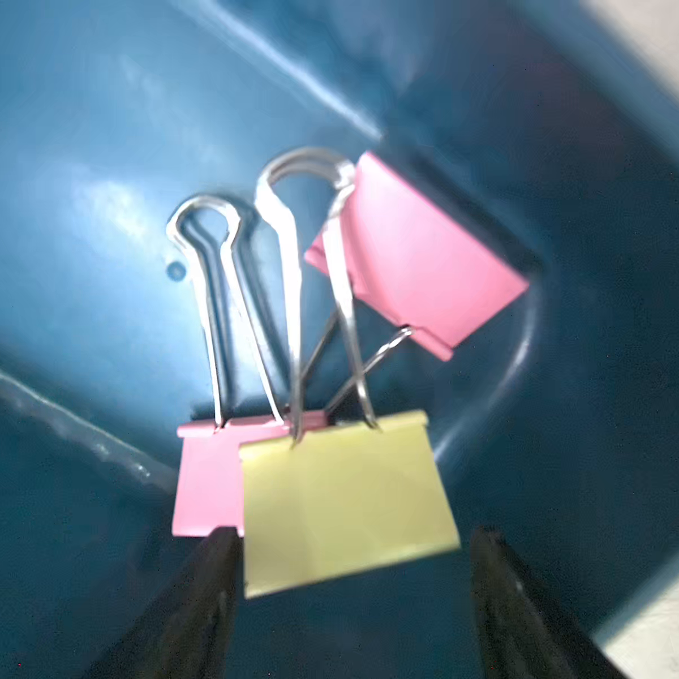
Suppose the yellow clip located at (314, 510) stays put and the pink clip located at (427, 274) gets nudged away from it. Seen from the camera, does the pink clip located at (427, 274) slide right or left? Answer: Right
With image x growing to the right, if the target is the yellow clip located at (314, 510) and the gripper is at the pink clip located at (427, 274), is the error (target x minus gripper x) positive or negative? Answer: Negative
